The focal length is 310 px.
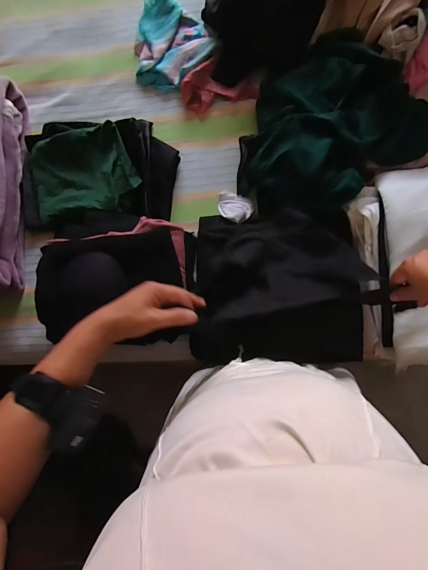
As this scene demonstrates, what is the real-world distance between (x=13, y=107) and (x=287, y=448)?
0.920m

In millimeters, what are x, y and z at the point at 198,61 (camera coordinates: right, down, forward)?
(-37, -518, 726)

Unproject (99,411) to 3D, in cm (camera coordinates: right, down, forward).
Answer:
(-12.5, 13.8, 34.1)

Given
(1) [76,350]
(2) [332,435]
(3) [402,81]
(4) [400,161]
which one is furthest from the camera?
(4) [400,161]

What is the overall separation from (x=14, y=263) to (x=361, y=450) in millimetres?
797

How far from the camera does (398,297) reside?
474mm

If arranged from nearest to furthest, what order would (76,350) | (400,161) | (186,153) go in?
(76,350) → (400,161) → (186,153)

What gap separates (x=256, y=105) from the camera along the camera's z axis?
0.717 m

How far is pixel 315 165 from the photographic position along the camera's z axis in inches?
23.55

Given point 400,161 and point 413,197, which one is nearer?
point 413,197

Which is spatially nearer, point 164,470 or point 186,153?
point 164,470

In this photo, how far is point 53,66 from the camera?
0.841 meters

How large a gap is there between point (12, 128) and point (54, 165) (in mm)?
129

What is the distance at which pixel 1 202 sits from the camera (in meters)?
0.677

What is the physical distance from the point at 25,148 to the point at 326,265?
781mm

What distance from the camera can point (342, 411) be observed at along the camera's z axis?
304 millimetres

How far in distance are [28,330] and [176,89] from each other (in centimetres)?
70.4

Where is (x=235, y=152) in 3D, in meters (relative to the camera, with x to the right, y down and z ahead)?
(0.051, -0.317, 0.751)

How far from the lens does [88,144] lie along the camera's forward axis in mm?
719

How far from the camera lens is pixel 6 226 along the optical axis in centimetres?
70.4

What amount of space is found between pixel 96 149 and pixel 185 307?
1.675ft

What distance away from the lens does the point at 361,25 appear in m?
0.611

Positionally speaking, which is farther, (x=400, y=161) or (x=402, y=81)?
(x=400, y=161)
